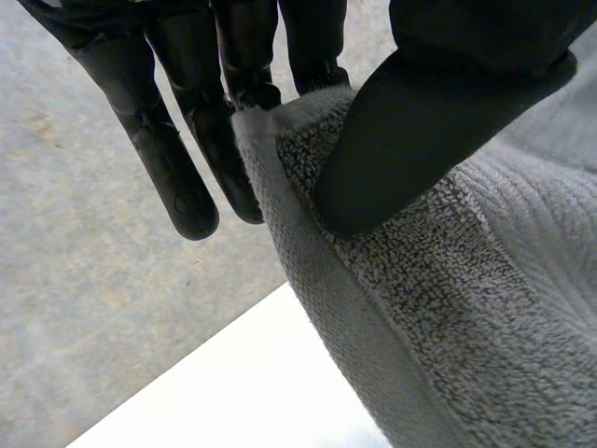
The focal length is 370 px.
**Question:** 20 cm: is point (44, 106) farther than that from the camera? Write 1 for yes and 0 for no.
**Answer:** 1

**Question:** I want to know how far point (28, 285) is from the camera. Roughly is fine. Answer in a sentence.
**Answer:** Its depth is about 52 cm.

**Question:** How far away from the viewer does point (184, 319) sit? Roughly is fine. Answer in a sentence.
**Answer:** I'd say 60 cm.

